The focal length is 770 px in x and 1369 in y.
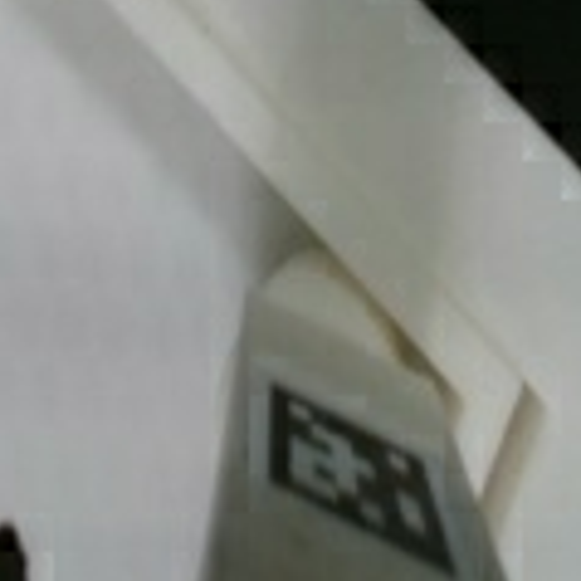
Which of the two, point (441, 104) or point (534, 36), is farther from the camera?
point (534, 36)

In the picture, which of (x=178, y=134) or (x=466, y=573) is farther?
(x=178, y=134)

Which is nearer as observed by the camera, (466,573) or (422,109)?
(466,573)

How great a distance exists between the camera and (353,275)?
13.4 cm

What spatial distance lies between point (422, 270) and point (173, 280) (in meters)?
0.056

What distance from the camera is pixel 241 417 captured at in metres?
0.077

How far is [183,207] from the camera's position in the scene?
0.157 meters

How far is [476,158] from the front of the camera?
0.123 m

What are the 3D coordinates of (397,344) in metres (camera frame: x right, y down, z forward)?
(0.018, 0.005, 0.131)

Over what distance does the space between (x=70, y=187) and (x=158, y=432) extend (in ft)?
0.111

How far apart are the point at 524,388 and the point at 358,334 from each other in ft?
0.089

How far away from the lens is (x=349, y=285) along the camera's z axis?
0.134 metres

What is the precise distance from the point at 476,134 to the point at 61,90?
8.6cm

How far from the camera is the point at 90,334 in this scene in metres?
0.162

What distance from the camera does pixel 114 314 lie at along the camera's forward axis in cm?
16.1

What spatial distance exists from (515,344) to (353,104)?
0.034 m

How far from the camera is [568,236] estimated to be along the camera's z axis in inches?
4.80

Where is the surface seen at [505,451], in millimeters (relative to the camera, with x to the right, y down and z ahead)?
(35, 15, 126)

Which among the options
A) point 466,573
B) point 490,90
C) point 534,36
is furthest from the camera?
point 534,36

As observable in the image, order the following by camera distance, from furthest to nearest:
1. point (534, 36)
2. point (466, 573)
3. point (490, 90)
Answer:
1. point (534, 36)
2. point (490, 90)
3. point (466, 573)

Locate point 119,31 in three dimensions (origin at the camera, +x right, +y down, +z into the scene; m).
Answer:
(-0.035, -0.030, 0.156)

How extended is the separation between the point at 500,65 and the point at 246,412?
0.288 feet

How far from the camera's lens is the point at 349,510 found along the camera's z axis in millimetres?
71
